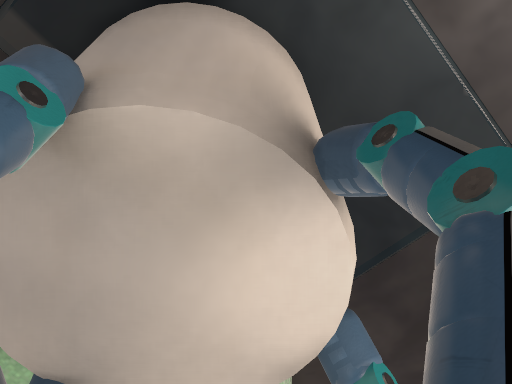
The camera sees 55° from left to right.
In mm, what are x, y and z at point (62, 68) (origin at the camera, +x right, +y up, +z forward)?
(-37, 24, 94)

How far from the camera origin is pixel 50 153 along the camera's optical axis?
9.9 centimetres

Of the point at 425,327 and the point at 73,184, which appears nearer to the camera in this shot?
the point at 73,184

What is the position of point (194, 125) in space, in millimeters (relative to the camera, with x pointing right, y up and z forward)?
(-12, 13, 97)

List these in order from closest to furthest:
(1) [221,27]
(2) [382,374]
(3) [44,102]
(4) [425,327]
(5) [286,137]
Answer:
(3) [44,102]
(5) [286,137]
(2) [382,374]
(1) [221,27]
(4) [425,327]

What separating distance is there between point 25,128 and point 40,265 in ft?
0.145

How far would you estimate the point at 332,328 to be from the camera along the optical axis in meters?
0.128

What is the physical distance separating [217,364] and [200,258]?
0.118 ft

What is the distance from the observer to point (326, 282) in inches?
4.66

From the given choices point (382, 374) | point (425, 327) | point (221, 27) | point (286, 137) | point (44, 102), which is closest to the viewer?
point (44, 102)

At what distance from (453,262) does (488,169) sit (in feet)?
0.050

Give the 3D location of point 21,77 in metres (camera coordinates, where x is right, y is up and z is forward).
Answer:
(-0.040, 0.020, 0.084)

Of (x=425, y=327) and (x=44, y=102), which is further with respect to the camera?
(x=425, y=327)

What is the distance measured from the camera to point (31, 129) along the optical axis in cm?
7.9

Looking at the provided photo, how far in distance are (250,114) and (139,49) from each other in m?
0.041

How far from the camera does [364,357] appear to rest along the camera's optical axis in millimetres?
129

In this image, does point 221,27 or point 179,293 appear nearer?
point 179,293

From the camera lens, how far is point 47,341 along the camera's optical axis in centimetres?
12.4

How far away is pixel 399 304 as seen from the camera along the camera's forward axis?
0.886ft

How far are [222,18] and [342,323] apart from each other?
0.346 ft

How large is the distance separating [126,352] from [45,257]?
1.35 inches

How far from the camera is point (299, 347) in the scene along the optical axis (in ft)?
0.426

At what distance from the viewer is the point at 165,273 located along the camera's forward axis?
112mm
